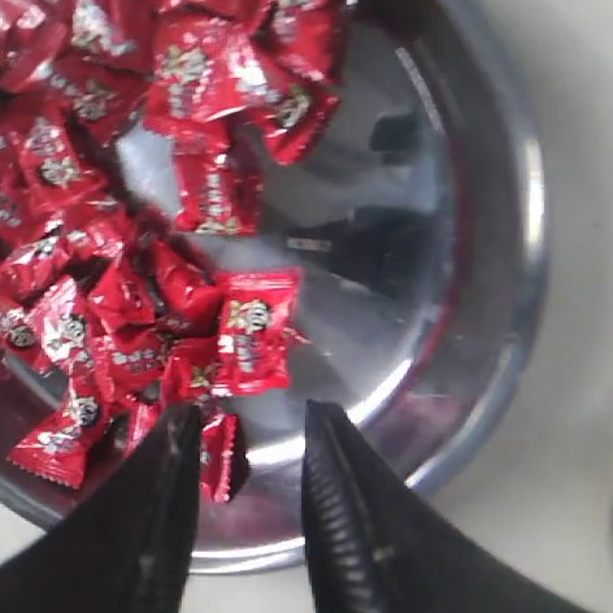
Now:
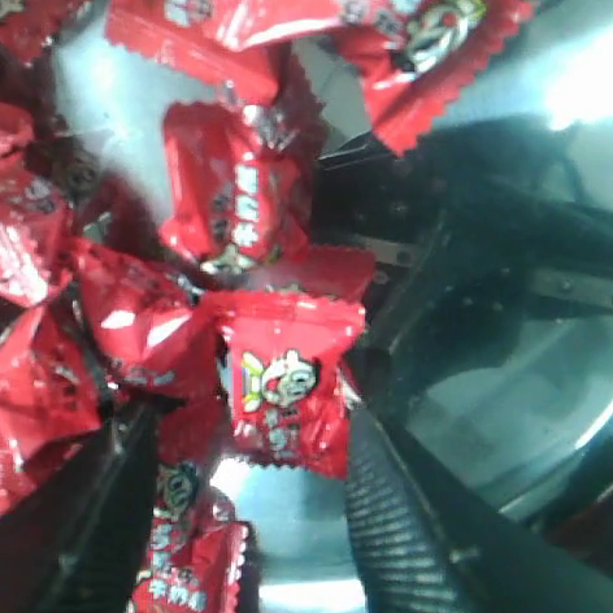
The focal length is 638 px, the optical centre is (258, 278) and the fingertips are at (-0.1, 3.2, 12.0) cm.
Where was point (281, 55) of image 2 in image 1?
[228, 127]
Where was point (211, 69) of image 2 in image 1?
[194, 137]
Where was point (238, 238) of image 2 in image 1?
[212, 212]
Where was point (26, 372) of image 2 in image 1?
[113, 289]
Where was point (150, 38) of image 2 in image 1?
[165, 126]
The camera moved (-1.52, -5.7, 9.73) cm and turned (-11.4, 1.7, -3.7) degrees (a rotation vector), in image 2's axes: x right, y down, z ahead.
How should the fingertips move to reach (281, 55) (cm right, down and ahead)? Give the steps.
Same point in image 1: (228, 127)
Lens distortion: small
Without the rotation = (228, 127) rotated by (11.4, -1.7, 3.7) degrees = (221, -18)
Shift in y = -18 - 55 = -73 px
Pixels from centre = -18 - 278 = -296 px
Depth = (focal length * move down - pixels from centre * move ahead) / shift = (638 * (-5.7) - (-296) * 9.73) / (-73) = (-3636.6 - (-2880.08)) / (-73) = -756.52 / (-73) = 10.4 cm
Right of the camera = (x - centre x) * depth / focal length = (281 - 258) * 10.4 / 638 = 0.4 cm
Down from the camera = (y - centre y) * depth / focal length = (55 - 278) * 10.4 / 638 = -3.6 cm
From the fingertips = (right, down, depth) - fingertips = (0.4, -3.6, 10.4) - (-0.1, 3.2, 12.0) = (0.5, -6.8, -1.6) cm
Between the fingers? no
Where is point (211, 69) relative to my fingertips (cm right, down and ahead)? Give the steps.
Same point in image 1: (194, 137)
Lens distortion: small
Without the rotation = (194, 137) rotated by (11.4, -1.7, 3.7) degrees = (184, -10)
Shift in y = -10 - 69 = -79 px
Pixels from centre = -10 - 278 = -288 px
Depth = (focal length * move down - pixels from centre * move ahead) / shift = (638 * (-5.7) - (-288) * 9.73) / (-79) = (-3636.6 - (-2802.24)) / (-79) = -834.36 / (-79) = 10.6 cm
Right of the camera = (x - centre x) * depth / focal length = (211 - 258) * 10.6 / 638 = -0.8 cm
Down from the camera = (y - centre y) * depth / focal length = (69 - 278) * 10.6 / 638 = -3.5 cm
From the fingertips = (right, down, depth) - fingertips = (-0.8, -3.5, 10.6) - (-0.1, 3.2, 12.0) = (-0.7, -6.7, -1.4) cm
Between the fingers? no
